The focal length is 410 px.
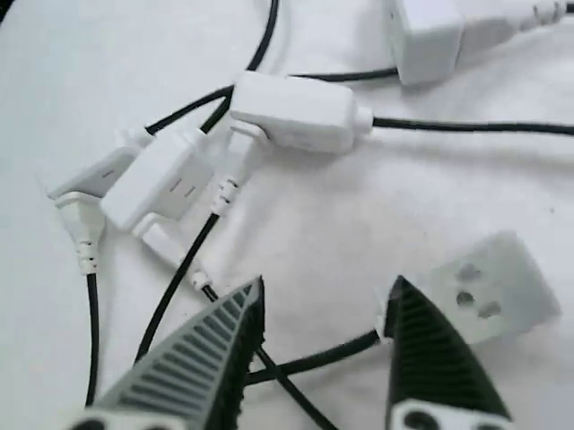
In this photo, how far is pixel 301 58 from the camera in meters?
0.160

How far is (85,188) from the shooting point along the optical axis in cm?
17.2

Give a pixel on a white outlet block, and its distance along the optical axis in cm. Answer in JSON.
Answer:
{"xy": [296, 113], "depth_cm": 14.3}

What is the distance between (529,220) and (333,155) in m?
0.069

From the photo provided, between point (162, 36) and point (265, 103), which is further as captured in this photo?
point (162, 36)

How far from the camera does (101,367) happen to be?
17.1 centimetres

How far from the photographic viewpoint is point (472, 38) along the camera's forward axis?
0.457 feet

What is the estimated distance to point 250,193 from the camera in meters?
0.160

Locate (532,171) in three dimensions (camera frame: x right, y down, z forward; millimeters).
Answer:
(84, -13, 135)

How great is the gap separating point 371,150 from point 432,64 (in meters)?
0.036

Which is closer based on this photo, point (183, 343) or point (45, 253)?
point (183, 343)

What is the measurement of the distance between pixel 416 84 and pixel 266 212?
0.072 metres

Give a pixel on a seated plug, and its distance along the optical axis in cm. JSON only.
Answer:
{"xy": [241, 152], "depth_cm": 15.4}

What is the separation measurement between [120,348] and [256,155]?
9.8 centimetres

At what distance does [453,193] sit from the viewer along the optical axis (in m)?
0.142

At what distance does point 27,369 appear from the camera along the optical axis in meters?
0.182

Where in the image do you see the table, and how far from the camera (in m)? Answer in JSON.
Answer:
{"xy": [376, 233], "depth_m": 0.147}

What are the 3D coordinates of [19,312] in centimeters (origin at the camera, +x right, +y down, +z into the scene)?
(-11.8, 4.7, 18.7)

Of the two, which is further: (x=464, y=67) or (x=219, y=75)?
(x=219, y=75)

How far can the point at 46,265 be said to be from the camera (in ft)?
0.607

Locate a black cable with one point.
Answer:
[309,362]
